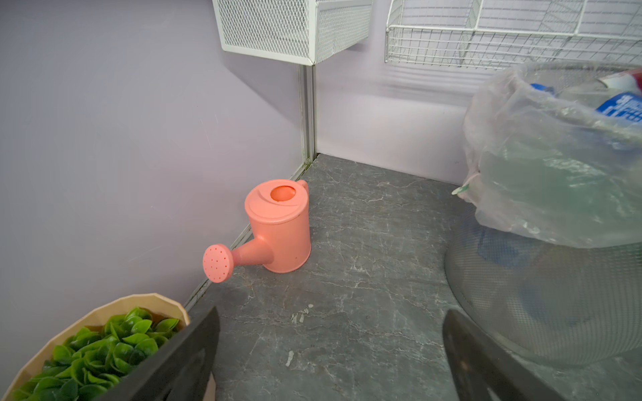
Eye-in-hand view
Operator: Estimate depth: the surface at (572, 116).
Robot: about 6.4 inches
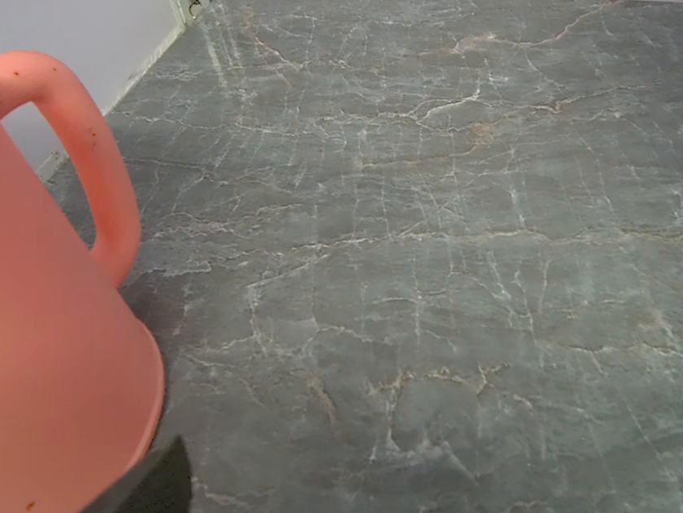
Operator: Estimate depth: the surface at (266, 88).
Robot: about 13.5 inches
